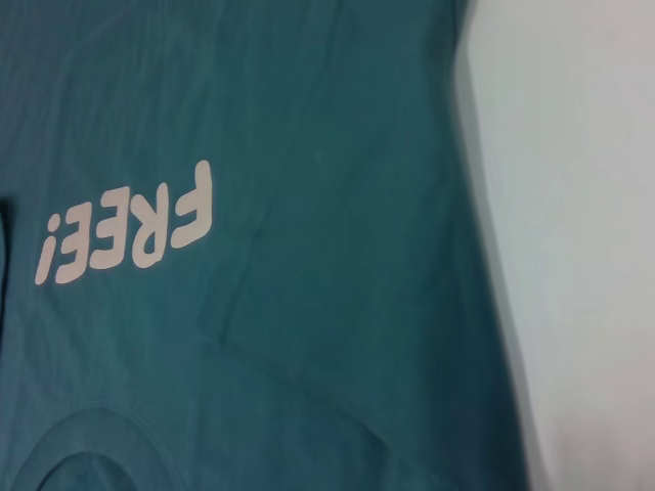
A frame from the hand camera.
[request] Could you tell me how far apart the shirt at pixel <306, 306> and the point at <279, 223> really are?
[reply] 4.7 cm
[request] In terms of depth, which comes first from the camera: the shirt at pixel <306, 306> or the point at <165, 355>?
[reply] the shirt at pixel <306, 306>
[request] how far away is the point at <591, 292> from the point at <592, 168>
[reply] 4.4 cm
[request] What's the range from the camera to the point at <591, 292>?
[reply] 21.2 cm
